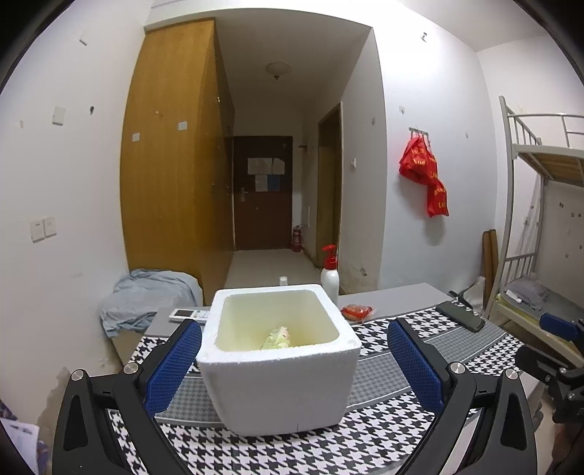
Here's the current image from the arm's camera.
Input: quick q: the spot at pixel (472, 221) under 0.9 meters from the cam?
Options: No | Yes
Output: No
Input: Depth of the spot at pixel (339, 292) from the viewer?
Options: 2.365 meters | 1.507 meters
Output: 2.365 meters
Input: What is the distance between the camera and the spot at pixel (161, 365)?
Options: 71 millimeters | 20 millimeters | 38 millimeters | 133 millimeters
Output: 71 millimeters
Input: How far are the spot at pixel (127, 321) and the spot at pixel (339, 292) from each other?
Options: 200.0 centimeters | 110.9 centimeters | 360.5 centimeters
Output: 200.0 centimeters
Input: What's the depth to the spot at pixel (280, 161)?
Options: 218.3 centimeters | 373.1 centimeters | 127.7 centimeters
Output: 373.1 centimeters
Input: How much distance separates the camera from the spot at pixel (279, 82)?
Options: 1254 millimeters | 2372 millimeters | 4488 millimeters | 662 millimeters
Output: 2372 millimeters
